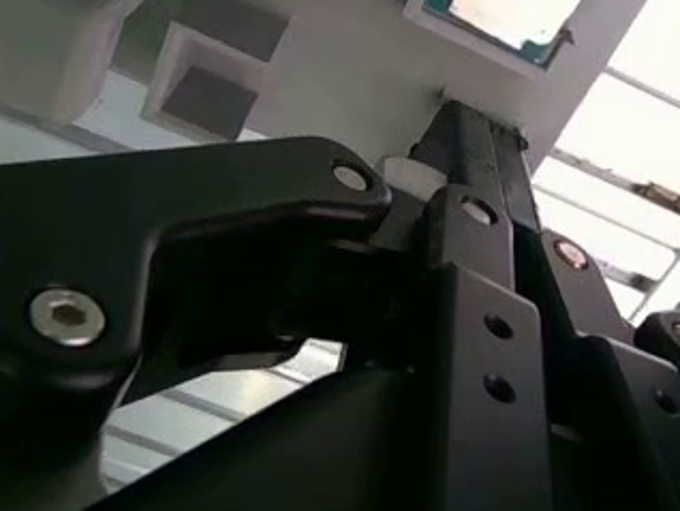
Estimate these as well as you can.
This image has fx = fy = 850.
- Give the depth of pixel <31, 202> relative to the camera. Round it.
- Pixel <31, 202> has a depth from the camera of 8 centimetres.
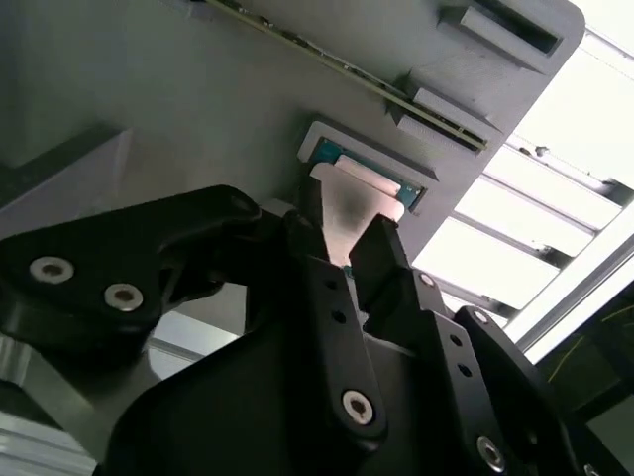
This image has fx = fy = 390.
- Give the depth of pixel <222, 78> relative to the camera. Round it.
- Pixel <222, 78> has a depth from the camera of 15 centimetres.
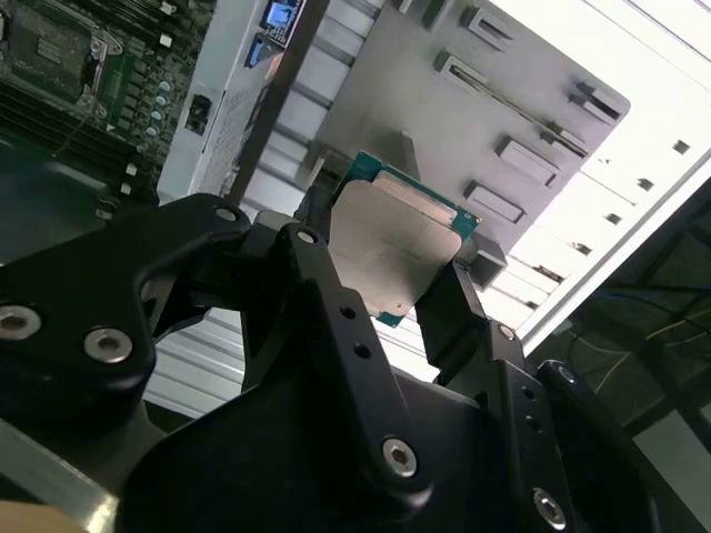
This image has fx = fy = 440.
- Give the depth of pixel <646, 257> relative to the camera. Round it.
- Pixel <646, 257> has a depth from the camera of 132 centimetres.
